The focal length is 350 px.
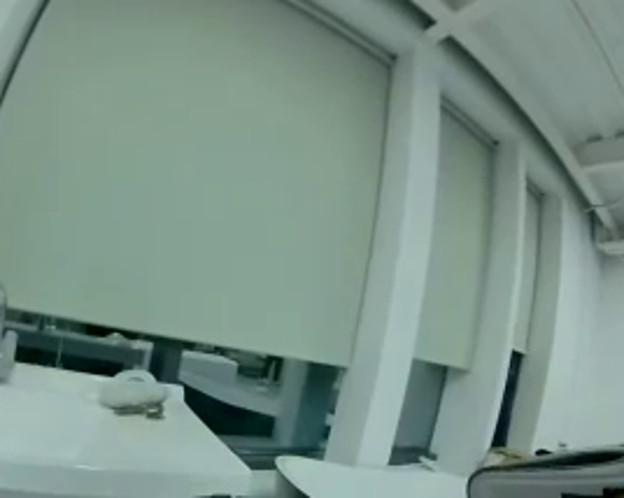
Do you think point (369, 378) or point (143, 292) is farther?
point (369, 378)

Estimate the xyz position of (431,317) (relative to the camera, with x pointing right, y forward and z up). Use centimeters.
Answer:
(65.1, 188.3, -34.9)

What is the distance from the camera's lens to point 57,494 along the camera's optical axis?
1.060 feet

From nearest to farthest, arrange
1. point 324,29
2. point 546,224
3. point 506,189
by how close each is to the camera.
1. point 324,29
2. point 506,189
3. point 546,224

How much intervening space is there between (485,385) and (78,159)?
2.330 m

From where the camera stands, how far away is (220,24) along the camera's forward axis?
132.4 centimetres

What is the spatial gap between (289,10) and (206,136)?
0.811m

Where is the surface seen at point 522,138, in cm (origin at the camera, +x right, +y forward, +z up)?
(143.1, 235.1, 77.9)

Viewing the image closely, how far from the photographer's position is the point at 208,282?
117.9 centimetres

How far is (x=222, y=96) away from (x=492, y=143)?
192.8 centimetres

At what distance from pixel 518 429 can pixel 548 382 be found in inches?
16.49

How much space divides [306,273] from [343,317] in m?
0.271

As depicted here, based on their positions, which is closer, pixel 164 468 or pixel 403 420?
pixel 164 468

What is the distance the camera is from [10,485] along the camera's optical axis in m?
0.282

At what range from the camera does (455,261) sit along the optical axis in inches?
80.45

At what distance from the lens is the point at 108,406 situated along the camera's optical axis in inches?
26.89

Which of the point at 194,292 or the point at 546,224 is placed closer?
the point at 194,292

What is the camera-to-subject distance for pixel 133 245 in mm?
1042

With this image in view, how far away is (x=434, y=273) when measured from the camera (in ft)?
6.290

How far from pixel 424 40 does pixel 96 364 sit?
233.4 cm

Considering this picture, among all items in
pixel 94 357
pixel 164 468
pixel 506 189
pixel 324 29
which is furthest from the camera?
pixel 506 189

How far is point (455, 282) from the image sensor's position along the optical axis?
2029mm

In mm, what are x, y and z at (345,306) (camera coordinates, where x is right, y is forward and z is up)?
(150, 1532, -243)
